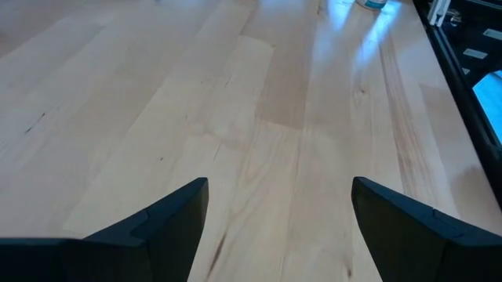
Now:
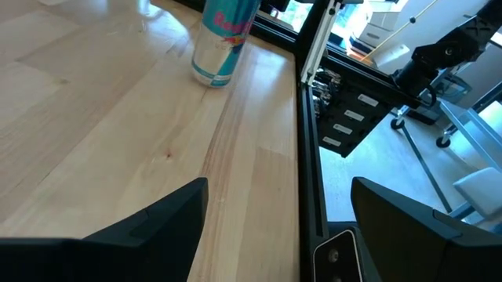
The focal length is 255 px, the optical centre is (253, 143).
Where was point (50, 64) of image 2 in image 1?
[257, 34]
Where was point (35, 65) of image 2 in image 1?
[251, 35]
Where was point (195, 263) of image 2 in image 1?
[415, 159]
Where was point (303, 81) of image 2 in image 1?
[432, 23]
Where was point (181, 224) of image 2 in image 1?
on the gripper
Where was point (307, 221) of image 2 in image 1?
[481, 135]
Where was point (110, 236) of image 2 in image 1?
on the gripper
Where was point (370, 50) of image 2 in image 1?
out of view
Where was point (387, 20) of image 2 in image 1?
out of view
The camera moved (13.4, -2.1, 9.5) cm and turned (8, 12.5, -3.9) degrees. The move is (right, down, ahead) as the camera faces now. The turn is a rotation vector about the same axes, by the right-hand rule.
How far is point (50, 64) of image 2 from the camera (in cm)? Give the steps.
In image 1: (257, 34)
Lens distortion: small
With the camera's turn undone = (257, 34) rotated by (-8, -12.5, 3.9) degrees = (208, 71)
Disparity in x = 208 - 50 = 158 px
Pixels from centre = 208 - 253 = -45 px
Depth = (focal length * move right - pixels from centre * move ahead) / disparity = (255 * 13.4 - (-45) * 9.5) / 158 = (3417 - (-427.5)) / 158 = 3844.5 / 158 = 24.3 cm
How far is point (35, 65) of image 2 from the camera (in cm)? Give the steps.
In image 1: (251, 35)
Lens distortion: small
With the camera's turn undone = (251, 35) rotated by (-8, -12.5, 3.9) degrees = (202, 71)
Disparity in x = 202 - 35 = 167 px
Pixels from centre = 202 - 253 = -51 px
Depth = (focal length * move right - pixels from centre * move ahead) / disparity = (255 * 13.4 - (-51) * 9.5) / 167 = (3417 - (-484.5)) / 167 = 3901.5 / 167 = 23.4 cm
